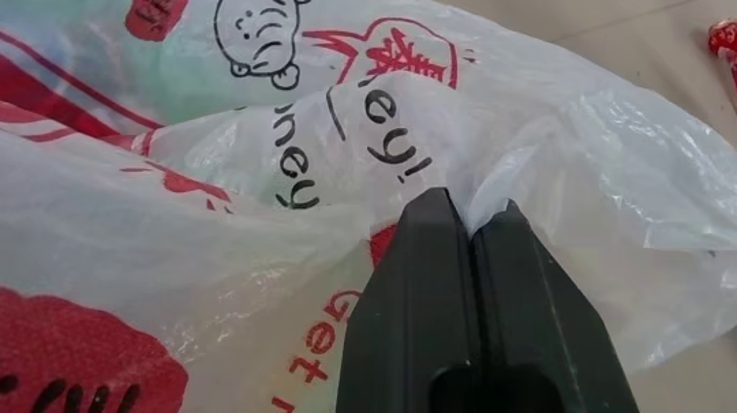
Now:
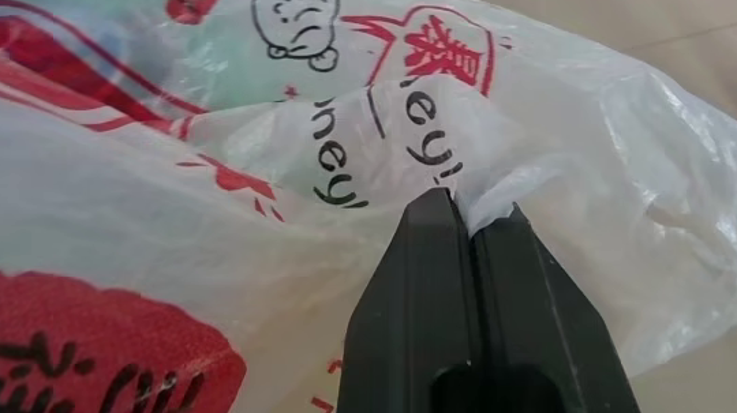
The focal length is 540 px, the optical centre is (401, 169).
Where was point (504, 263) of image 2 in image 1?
on the gripper
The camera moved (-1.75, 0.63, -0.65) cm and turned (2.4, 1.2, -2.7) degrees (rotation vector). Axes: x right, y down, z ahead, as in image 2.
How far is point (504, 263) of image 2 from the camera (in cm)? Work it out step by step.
In image 1: it moves with the camera, so can't triangulate
Depth ≈ 7.2 cm
